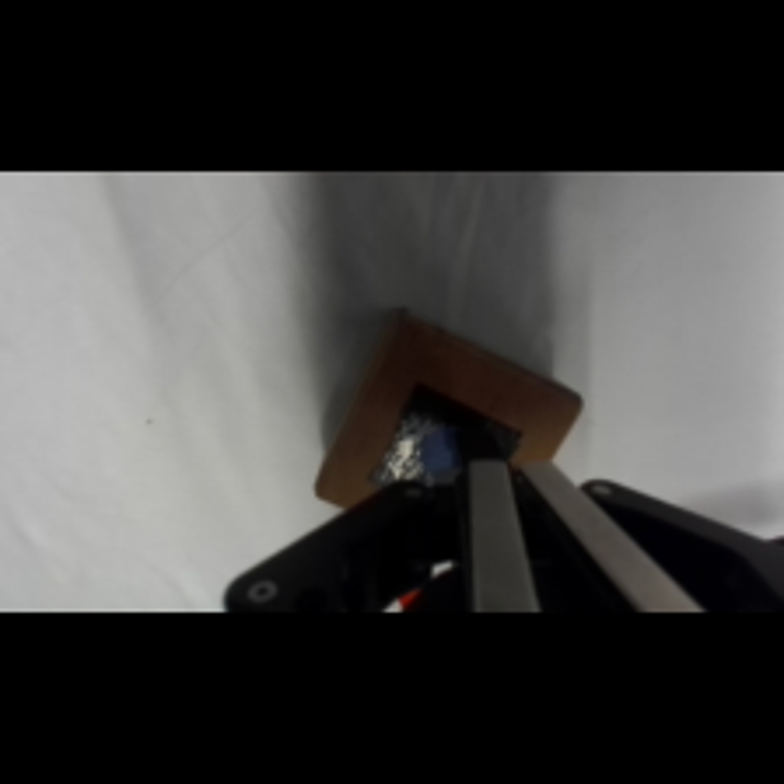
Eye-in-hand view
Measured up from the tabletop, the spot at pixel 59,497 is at 0.0 centimeters.
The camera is 20.9 centimeters above the tabletop.
